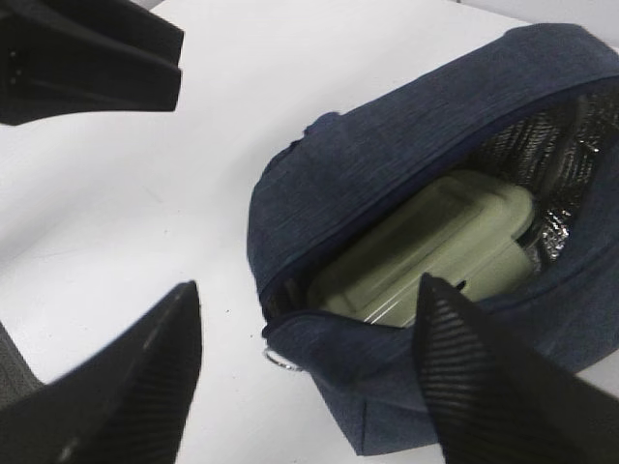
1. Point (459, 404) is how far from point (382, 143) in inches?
about 6.0 inches
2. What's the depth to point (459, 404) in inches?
about 3.6 inches
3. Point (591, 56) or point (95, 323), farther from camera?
point (95, 323)
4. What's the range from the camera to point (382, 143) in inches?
about 8.9 inches
